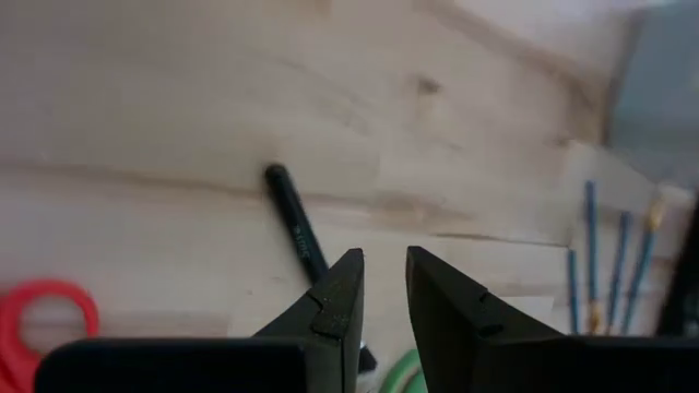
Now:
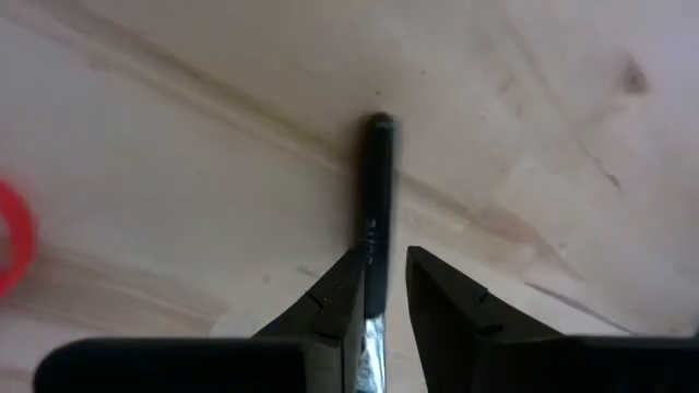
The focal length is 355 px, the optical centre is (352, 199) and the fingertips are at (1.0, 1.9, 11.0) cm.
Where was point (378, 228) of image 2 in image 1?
[303, 231]
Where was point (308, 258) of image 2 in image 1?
[272, 268]
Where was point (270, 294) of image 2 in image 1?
[257, 302]
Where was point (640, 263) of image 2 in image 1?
[508, 192]
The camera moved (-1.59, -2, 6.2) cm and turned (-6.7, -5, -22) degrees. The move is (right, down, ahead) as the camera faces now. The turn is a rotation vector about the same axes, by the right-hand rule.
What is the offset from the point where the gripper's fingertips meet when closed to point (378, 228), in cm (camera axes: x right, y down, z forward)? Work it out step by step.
In image 1: (303, 231)
Lens distortion: small
Without the rotation = (303, 231) rotated by (6.7, 5, 22) degrees = (333, 176)
Shift in y = 176 − 228 = -52 px
Pixels from centre = 176 − 199 = -23 px
Depth = (focal length × move down − pixels from centre × move ahead) / shift = (355 × (-2) − (-23) × 6.2) / (-52) = (-710 − (-142.6)) / (-52) = -567.4 / (-52) = 10.9 cm
Right of the camera = (x − centre x) × depth / focal length = (378 − 352) × 10.9 / 355 = 0.8 cm
Down from the camera = (y − centre y) × depth / focal length = (228 − 199) × 10.9 / 355 = 0.9 cm
Offset = (right, down, depth) − fingertips = (0.8, 0.9, 10.9) − (1.0, 1.9, 11.0) = (-0.2, -1.0, -0.1) cm
If I closed now, would that point be between the fingertips? maybe
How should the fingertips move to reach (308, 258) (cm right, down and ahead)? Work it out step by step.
In image 1: (272, 268)
Lens distortion: small
Without the rotation = (272, 268) rotated by (6.7, 5, 22) degrees = (292, 198)
Shift in y = 198 − 258 = -60 px
Pixels from centre = 198 − 199 = -1 px
Depth = (focal length × move down − pixels from centre × move ahead) / shift = (355 × (-2) − (-1) × 6.2) / (-60) = (-710 − (-6.2)) / (-60) = -703.8 / (-60) = 11.7 cm
Right of the camera = (x − centre x) × depth / focal length = (308 − 352) × 11.7 / 355 = -1.5 cm
Down from the camera = (y − centre y) × depth / focal length = (258 − 199) × 11.7 / 355 = 1.9 cm
Offset = (right, down, depth) − fingertips = (-1.5, 1.9, 11.7) − (1.0, 1.9, 11.0) = (-2.5, 0.0, 0.7) cm
If I closed now, would that point be between the fingertips? maybe
